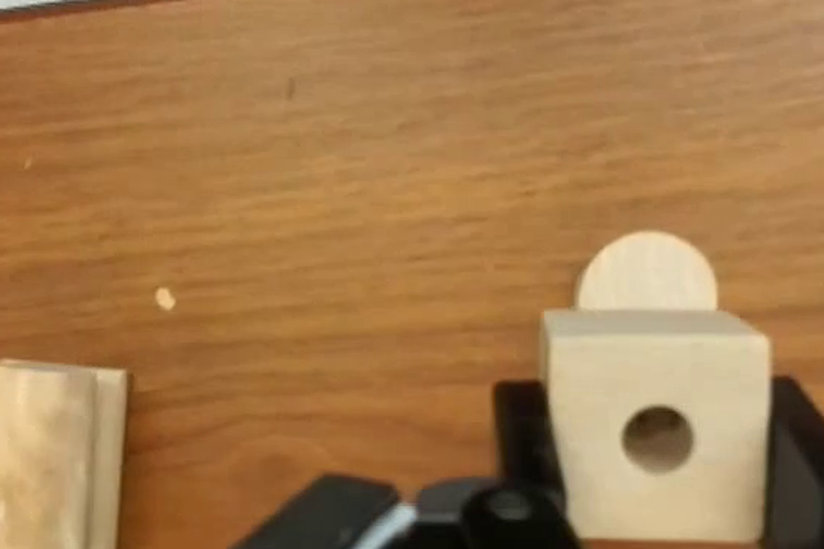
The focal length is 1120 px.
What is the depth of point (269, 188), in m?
0.276
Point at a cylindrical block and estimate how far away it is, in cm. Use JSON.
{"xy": [647, 274], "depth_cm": 23.4}
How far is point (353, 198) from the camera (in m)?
0.274
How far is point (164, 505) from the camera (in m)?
0.277
